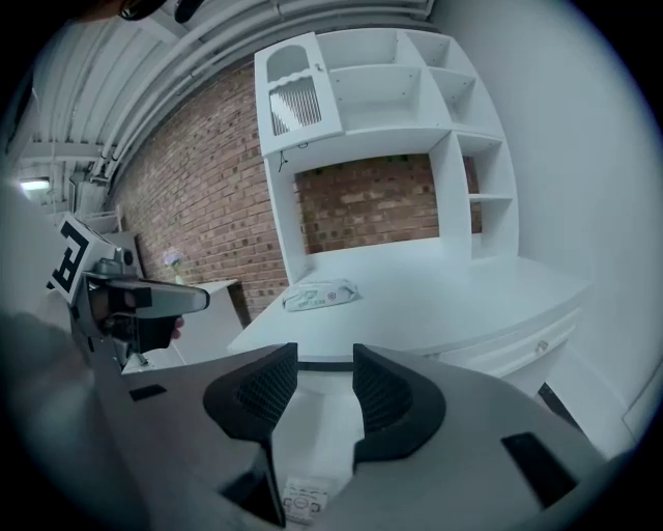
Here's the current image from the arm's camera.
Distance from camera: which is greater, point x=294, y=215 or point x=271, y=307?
Point x=294, y=215.
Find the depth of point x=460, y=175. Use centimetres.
~41.6 cm.
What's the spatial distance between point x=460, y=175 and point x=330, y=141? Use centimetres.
~47.8 cm.
